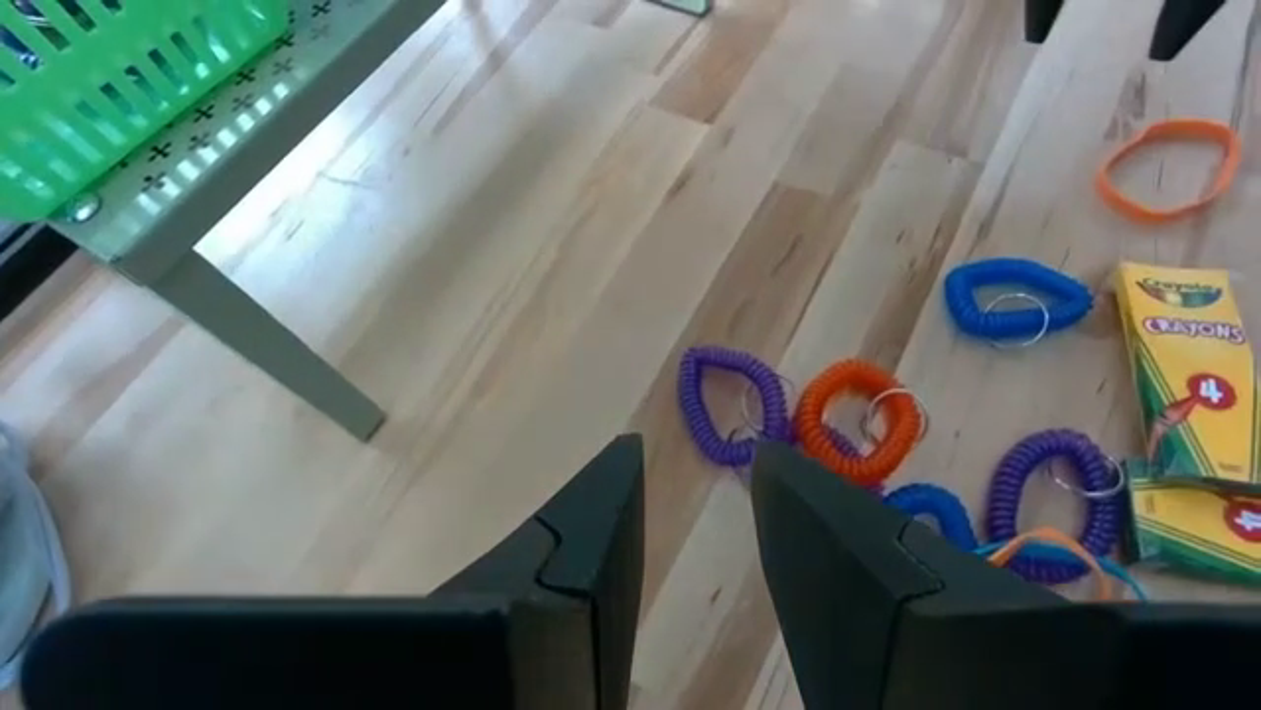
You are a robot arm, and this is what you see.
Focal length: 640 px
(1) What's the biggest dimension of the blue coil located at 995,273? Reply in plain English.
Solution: Around 0.058 m long.
